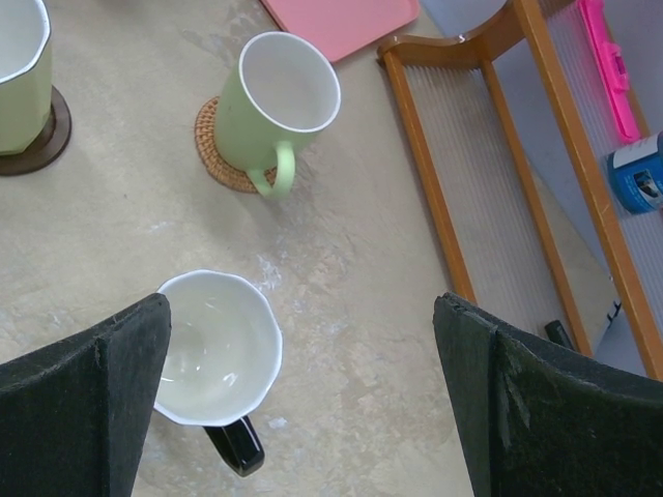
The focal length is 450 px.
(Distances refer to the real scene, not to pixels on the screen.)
- direct distance the point at column 624, row 250–the point at column 589, row 110: 141 mm
- depth at the point at column 258, row 262: 394 mm
- Euclidean distance the point at column 258, row 262 to the point at column 379, row 212: 150 mm
- closer to camera (the point at column 624, row 250 vs the point at column 109, row 397): The point at column 109, row 397
- closer: the point at column 379, row 212 or the point at column 357, row 386: The point at column 357, row 386
- distant one of the point at column 589, row 110, the point at column 47, row 159: The point at column 589, row 110
- point-to-point distance the point at column 109, row 397–the point at column 357, row 386: 334 mm
